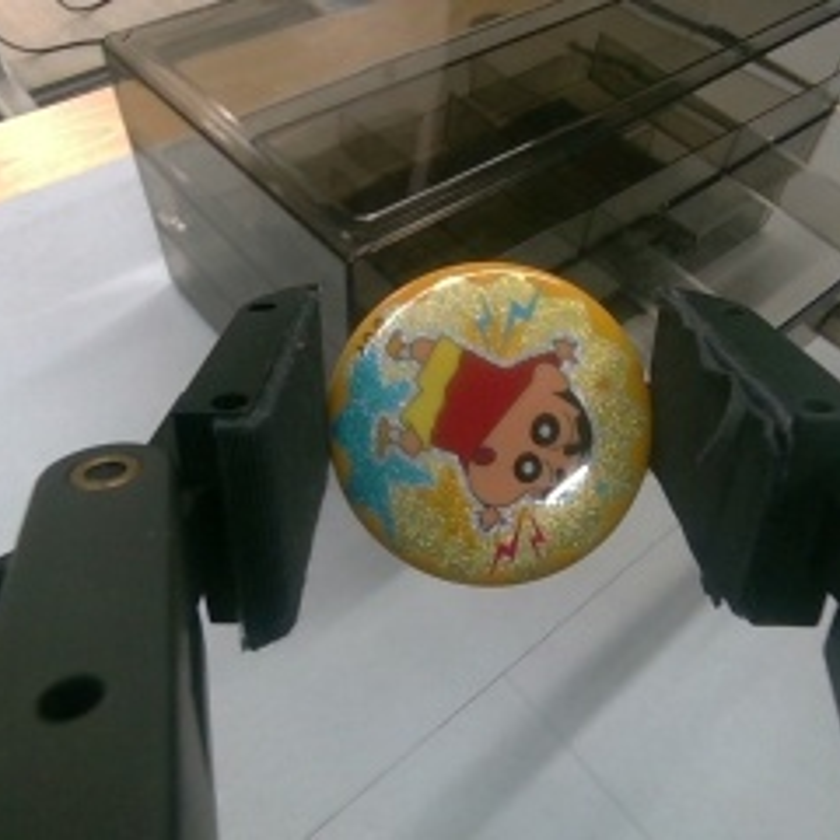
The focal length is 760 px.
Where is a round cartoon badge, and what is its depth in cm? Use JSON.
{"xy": [484, 390], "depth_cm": 9.5}
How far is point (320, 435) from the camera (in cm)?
10.1
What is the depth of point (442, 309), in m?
0.096
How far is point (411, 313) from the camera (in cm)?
9.7
